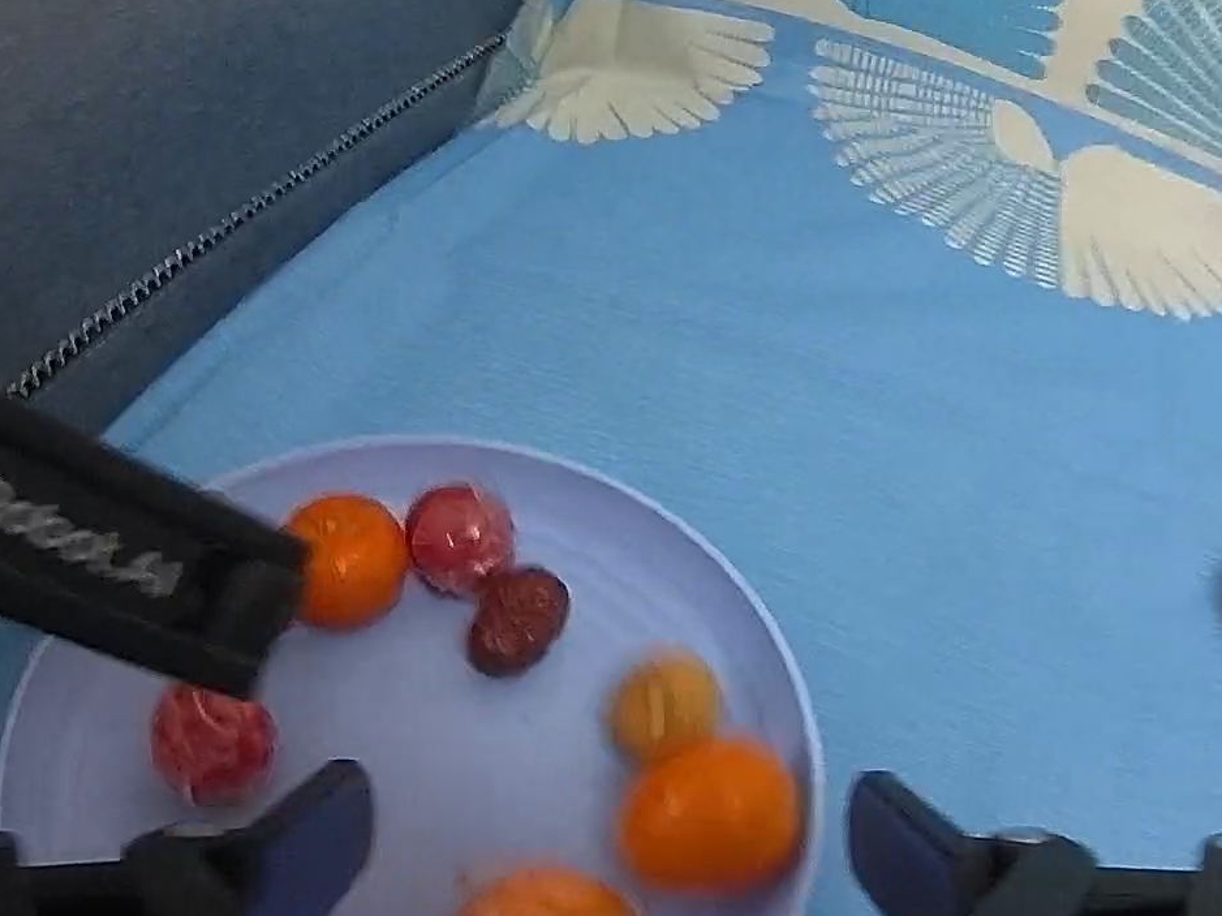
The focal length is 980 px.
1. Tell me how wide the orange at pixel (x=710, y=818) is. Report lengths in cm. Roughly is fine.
4 cm
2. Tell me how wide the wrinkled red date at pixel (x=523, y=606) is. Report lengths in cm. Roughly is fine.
2 cm
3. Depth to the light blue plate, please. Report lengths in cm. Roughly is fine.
24 cm
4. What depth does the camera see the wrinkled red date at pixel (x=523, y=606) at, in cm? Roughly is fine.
25 cm
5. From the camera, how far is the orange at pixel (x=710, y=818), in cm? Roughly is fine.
20 cm
